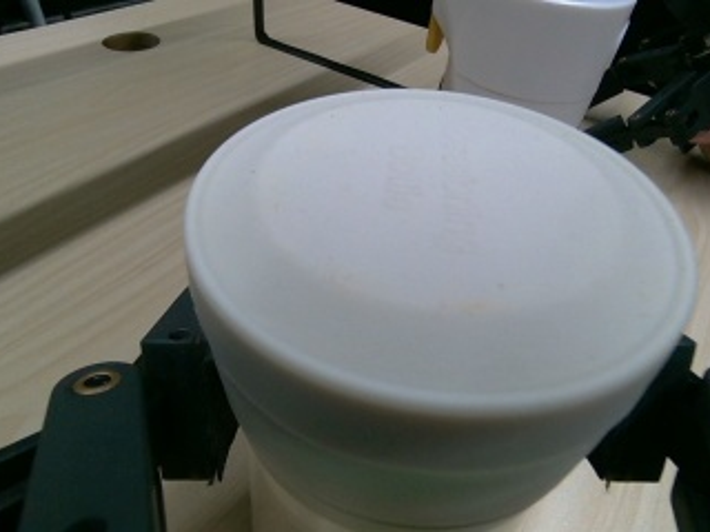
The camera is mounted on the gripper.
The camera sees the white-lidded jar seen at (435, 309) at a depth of 0.055 metres.
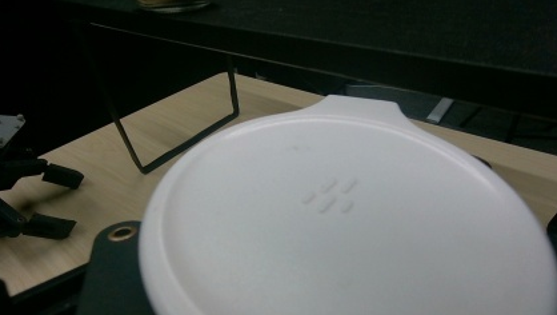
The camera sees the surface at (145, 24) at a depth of 0.210 metres.
